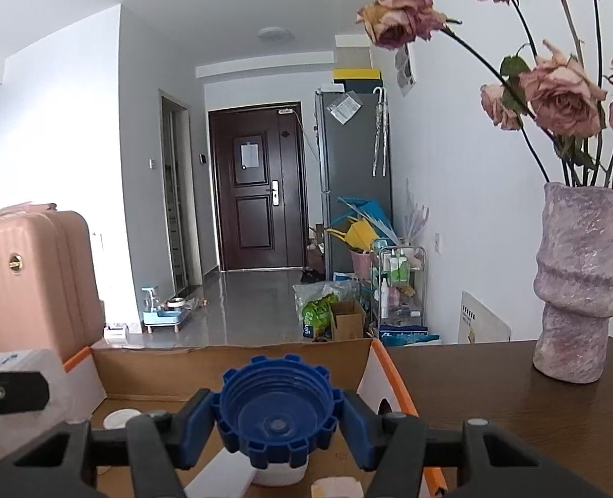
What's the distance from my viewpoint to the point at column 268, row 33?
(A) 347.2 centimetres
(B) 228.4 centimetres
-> (A) 347.2 centimetres
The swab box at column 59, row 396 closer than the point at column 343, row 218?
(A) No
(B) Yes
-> (B) Yes
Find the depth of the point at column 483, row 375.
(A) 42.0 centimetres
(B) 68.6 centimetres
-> (A) 42.0 centimetres
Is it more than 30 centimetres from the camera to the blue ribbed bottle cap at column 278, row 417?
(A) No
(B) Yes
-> (A) No
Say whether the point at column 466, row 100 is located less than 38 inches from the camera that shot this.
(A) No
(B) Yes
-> (A) No
